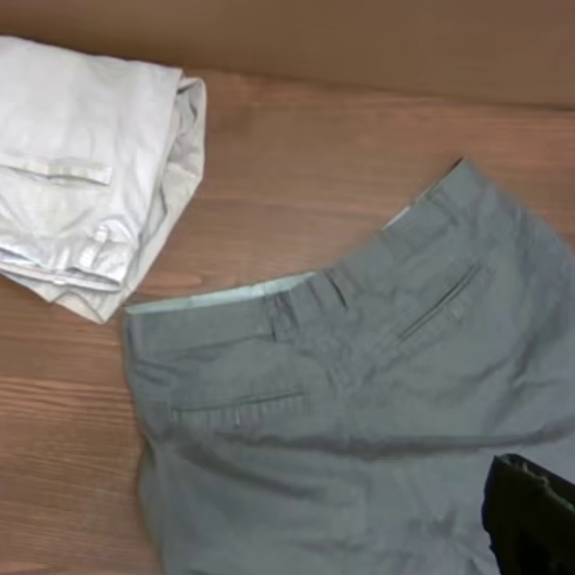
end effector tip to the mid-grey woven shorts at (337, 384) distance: 17.1 in
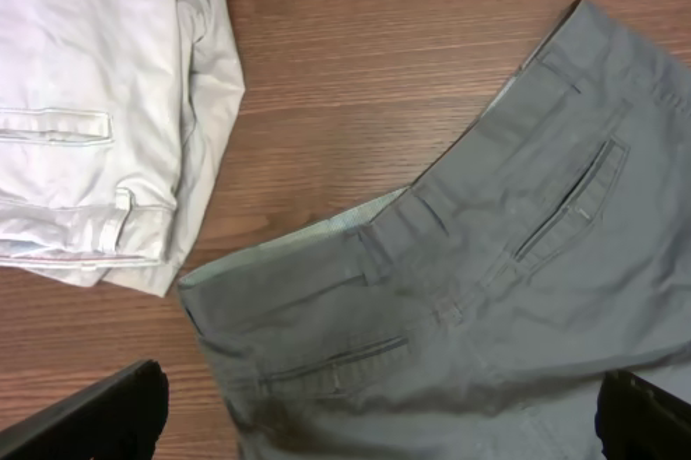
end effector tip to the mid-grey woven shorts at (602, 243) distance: 13.5 in
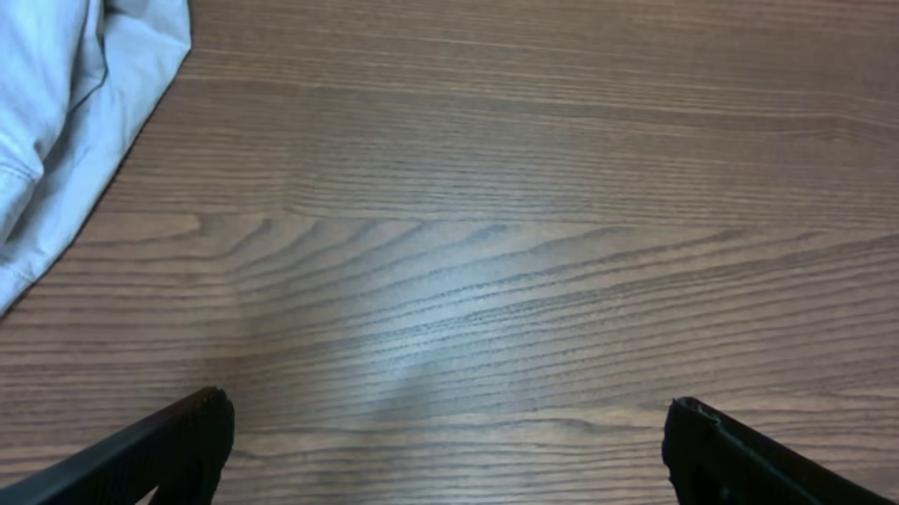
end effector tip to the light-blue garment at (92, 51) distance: 11.3 in
